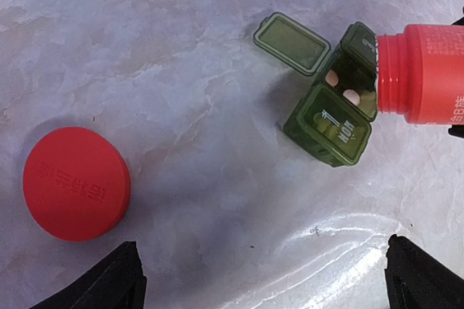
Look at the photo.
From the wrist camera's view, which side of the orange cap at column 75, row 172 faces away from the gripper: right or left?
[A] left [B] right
A
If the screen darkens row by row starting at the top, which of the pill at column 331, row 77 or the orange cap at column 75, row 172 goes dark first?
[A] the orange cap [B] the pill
B
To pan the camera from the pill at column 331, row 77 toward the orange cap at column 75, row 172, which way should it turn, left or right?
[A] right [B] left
B
